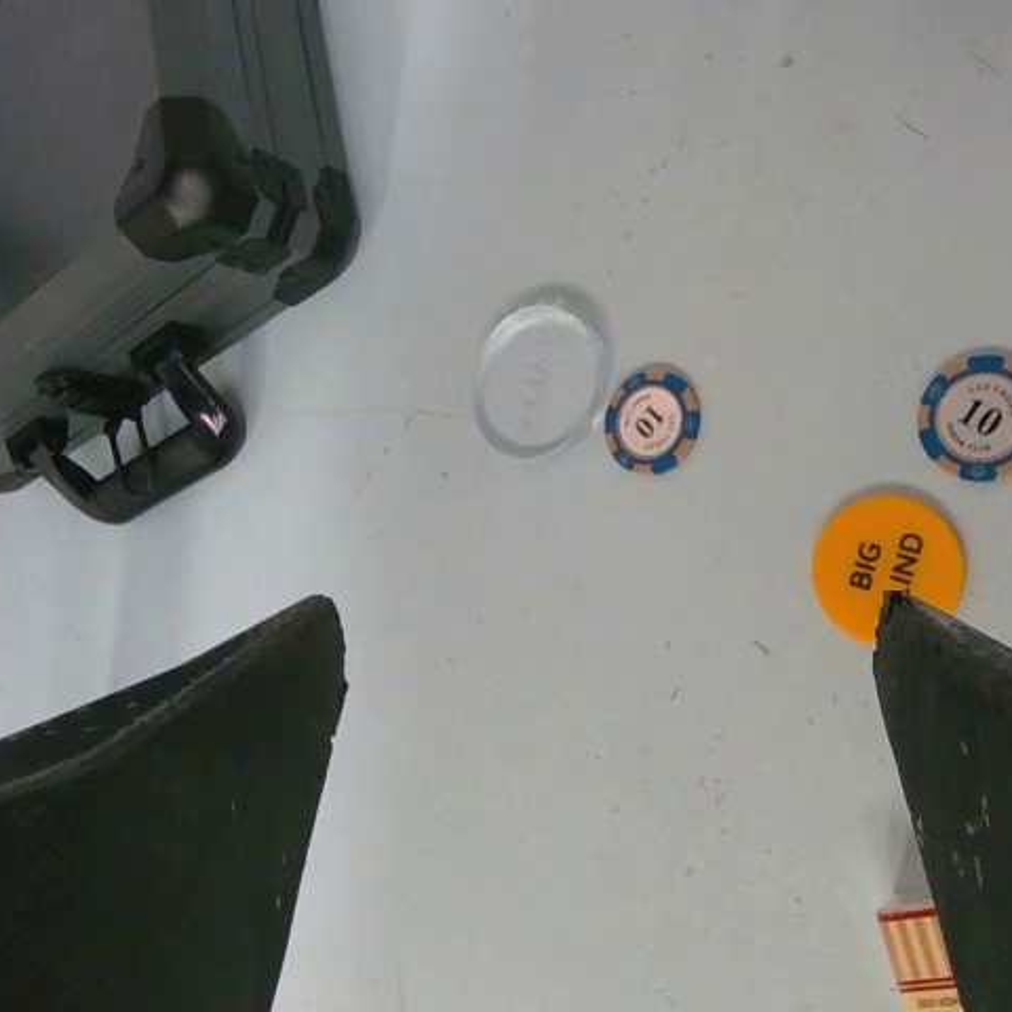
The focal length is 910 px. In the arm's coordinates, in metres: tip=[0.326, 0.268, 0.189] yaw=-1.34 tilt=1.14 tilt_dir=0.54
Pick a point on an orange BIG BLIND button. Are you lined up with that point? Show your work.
Orange BIG BLIND button: pixel (888, 559)
Spot straight below the gripper: (899, 634)
Error right in the image ≈ -0.002 m
Error up in the image ≈ 0.024 m
Image right, in the arm's axes = (cos(yaw), sin(yaw)) = (cos(-1.34), sin(-1.34)) = (0.229, -0.973)
Image up, in the arm's axes = (-sin(yaw), cos(yaw)) = (0.973, 0.229)
Move = error right × image right + error up × image up = -0.002 × (0.229, -0.973) + 0.024 × (0.973, 0.229) = (0.023, 0.007) m
Target = tip + move = (0.326, 0.268) + (0.023, 0.007) = (0.349, 0.275) m
Distance to move = √(0.023² + 0.007²) = 0.024 m
Lined up (within 0.02 m)? 0.024 ≥ 0.02, so no
